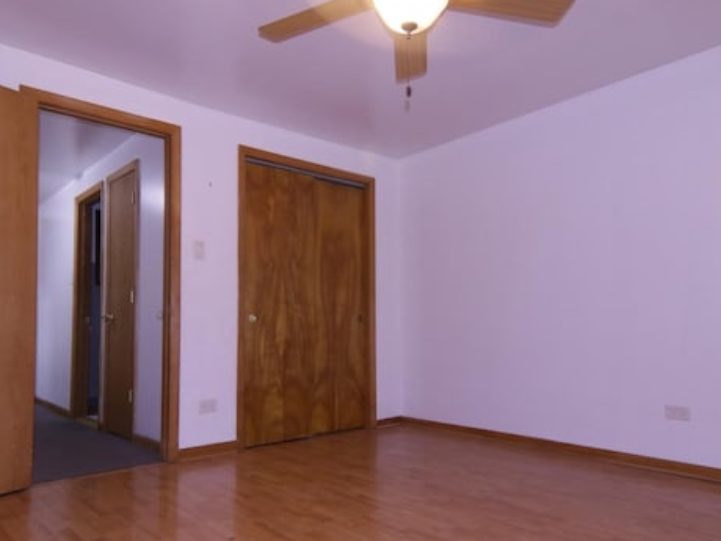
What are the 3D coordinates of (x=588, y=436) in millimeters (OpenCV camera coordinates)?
(1551, 1138, 3601)

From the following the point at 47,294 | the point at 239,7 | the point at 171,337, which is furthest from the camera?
the point at 47,294

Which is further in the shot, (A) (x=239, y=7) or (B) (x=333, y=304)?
(B) (x=333, y=304)

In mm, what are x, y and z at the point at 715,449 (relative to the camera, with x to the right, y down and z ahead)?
(2026, 1027, 3048)

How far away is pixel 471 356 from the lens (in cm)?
438

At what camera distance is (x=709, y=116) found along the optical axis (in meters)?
3.28

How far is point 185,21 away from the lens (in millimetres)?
2802

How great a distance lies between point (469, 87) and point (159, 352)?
2872 mm

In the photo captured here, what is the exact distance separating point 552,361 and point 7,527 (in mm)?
3410

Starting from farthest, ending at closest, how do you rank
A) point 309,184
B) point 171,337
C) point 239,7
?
point 309,184, point 171,337, point 239,7

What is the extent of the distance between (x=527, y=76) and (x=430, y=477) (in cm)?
259

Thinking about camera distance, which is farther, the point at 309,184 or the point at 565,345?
the point at 309,184

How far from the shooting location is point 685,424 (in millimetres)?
3172

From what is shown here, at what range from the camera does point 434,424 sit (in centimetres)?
460

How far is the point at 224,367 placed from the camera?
12.3 ft

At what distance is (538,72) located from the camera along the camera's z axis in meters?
3.48

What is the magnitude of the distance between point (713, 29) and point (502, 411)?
9.03 feet

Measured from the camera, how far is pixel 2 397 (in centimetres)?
262

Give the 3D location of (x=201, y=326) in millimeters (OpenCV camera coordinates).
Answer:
(-1123, 402, 3653)

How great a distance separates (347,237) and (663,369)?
2.62m

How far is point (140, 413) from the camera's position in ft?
13.0

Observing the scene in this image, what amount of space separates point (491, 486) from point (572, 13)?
2524 millimetres

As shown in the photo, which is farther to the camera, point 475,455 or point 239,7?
point 475,455
